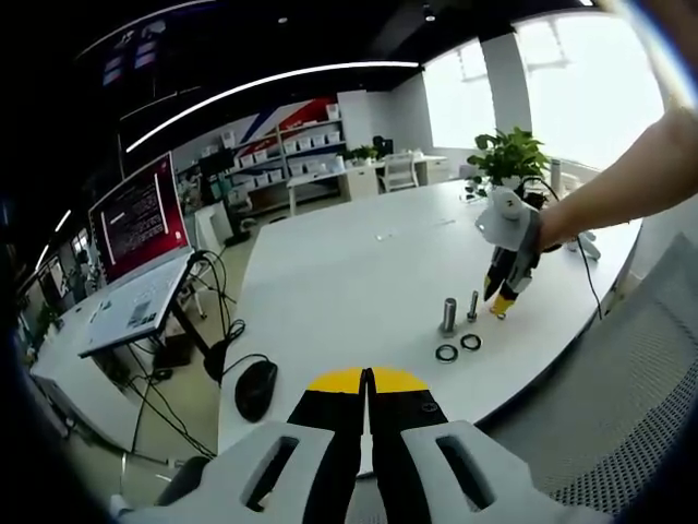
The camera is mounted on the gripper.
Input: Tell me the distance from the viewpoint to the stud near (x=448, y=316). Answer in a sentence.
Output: The stud near (x=448, y=316) sits 34.1 cm from the camera.
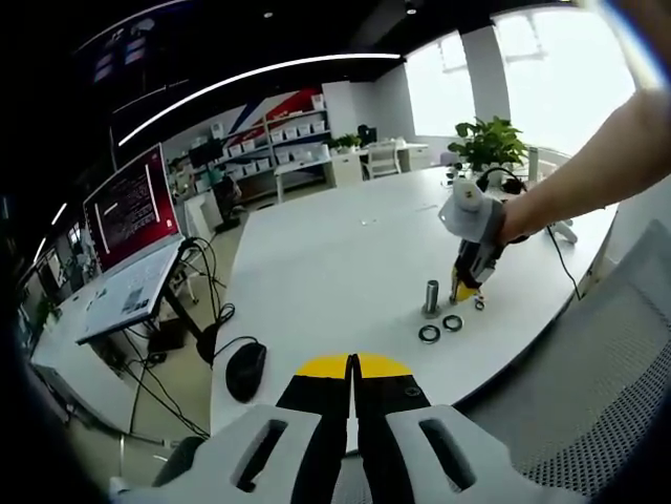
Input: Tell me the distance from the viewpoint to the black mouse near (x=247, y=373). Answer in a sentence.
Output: The black mouse near (x=247, y=373) sits 28.1 cm from the camera.
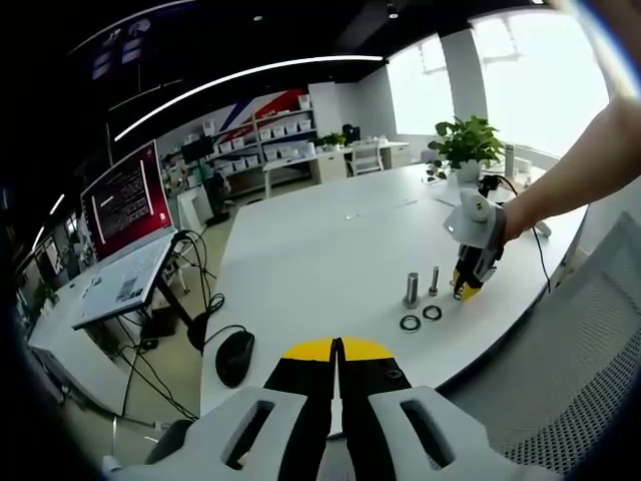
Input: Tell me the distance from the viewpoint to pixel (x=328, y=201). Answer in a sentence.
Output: Pixel (x=328, y=201) sits 93.8 cm from the camera.
